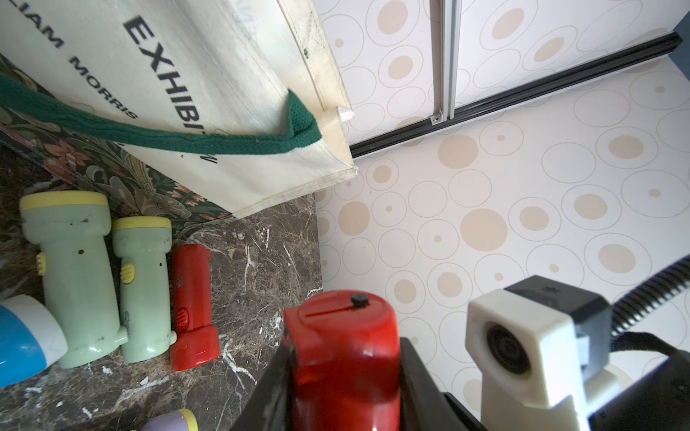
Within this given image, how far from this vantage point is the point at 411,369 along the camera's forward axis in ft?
0.245

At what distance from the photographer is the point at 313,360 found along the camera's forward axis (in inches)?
2.55

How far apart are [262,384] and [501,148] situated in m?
0.776

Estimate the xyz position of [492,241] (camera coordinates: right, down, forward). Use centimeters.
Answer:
(37.8, 6.2, 60.6)

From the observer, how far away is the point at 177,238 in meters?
0.288

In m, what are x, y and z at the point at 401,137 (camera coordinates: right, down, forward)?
(0.186, -0.224, 0.742)

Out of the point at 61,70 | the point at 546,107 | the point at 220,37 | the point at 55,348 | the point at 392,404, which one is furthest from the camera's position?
the point at 546,107

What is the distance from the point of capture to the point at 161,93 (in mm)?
138

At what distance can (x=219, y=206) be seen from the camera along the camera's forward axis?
0.250 m

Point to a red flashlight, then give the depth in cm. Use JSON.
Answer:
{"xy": [344, 354], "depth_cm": 6.5}

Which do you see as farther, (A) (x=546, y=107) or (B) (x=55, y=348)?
(A) (x=546, y=107)

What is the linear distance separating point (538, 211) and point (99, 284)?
782 mm

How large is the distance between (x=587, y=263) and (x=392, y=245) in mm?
426

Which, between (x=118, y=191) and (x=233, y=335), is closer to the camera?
(x=118, y=191)

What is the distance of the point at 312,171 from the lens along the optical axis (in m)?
0.205

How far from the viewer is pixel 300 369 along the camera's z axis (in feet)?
0.216

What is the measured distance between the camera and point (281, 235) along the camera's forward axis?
512mm

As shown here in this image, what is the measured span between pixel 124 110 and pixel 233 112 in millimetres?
67
